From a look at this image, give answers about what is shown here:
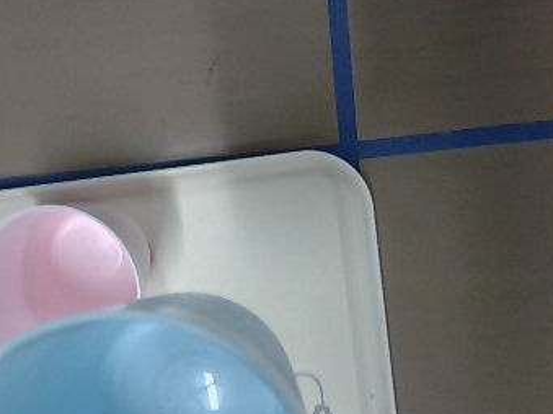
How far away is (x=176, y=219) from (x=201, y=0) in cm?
11.9

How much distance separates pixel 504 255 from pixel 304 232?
111mm

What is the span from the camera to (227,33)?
1.328 feet

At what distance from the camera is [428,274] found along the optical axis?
42.2 cm

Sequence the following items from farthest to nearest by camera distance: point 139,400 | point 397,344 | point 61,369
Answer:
point 397,344 → point 139,400 → point 61,369

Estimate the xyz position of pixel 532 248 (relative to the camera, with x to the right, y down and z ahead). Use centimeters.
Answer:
(14.1, 2.3, 41.9)

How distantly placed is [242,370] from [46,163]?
249 mm

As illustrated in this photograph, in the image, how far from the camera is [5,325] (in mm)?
355

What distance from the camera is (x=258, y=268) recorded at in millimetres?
421

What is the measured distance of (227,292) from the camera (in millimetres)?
424

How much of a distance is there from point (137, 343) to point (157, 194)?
8.29 inches

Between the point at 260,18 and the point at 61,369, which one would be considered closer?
the point at 61,369

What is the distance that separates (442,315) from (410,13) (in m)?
0.166

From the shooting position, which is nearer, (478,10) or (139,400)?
(139,400)

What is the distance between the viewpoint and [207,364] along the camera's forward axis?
0.692 feet

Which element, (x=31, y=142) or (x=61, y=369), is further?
(x=31, y=142)

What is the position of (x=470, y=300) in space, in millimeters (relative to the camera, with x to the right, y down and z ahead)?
(108, 52, 423)

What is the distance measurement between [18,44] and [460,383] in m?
0.308

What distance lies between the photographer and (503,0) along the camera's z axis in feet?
1.314

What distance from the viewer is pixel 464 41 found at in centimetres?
40.4

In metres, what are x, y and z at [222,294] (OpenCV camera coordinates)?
(-0.030, 0.049, 0.424)

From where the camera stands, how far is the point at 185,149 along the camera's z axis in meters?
0.414

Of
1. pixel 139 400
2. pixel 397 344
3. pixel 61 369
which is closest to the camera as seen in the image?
pixel 61 369
